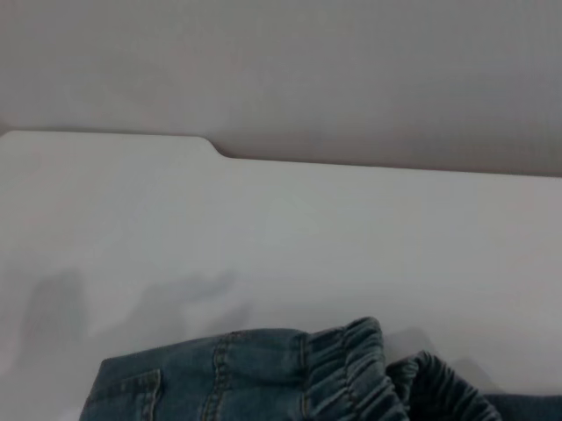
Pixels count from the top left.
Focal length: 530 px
farther target (point (519, 353), the puckered waist at (351, 378)) ... Point (519, 353)
point (71, 351)/point (272, 156) closer to camera ... Point (71, 351)
d(the puckered waist at (351, 378), point (519, 353)) ... 3.8 inches
